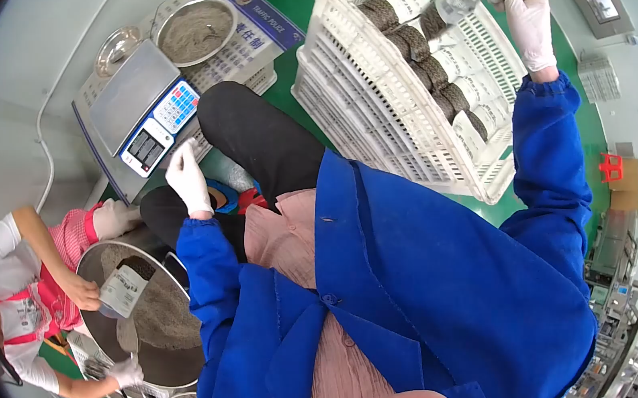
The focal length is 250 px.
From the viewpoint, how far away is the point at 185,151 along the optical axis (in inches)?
16.22

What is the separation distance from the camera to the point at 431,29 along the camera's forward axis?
0.307m

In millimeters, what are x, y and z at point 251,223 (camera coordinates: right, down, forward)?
(-143, 53, 513)

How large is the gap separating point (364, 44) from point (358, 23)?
0.163 ft

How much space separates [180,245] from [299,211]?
0.233m

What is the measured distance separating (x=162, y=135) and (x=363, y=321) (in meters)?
0.663

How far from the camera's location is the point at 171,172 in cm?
39.7

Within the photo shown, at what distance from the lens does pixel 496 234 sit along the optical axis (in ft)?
0.750

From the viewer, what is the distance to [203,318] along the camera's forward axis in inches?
14.66

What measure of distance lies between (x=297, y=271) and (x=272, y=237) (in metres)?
0.134

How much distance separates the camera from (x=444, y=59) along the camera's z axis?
571mm

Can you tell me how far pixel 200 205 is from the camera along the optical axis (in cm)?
41.1

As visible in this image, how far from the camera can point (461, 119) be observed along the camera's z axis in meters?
0.581

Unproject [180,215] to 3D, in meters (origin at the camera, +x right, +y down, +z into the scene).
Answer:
(-0.321, 0.038, 0.508)

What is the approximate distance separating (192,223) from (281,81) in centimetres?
83.5

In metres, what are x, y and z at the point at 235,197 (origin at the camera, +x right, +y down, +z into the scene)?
(-0.351, -0.005, 0.993)

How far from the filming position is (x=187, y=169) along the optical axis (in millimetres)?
404

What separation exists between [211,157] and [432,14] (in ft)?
3.138
